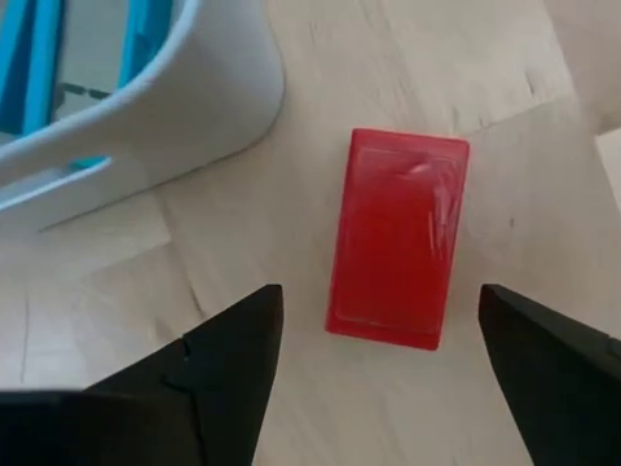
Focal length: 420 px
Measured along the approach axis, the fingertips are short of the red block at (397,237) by 0.4 inches.
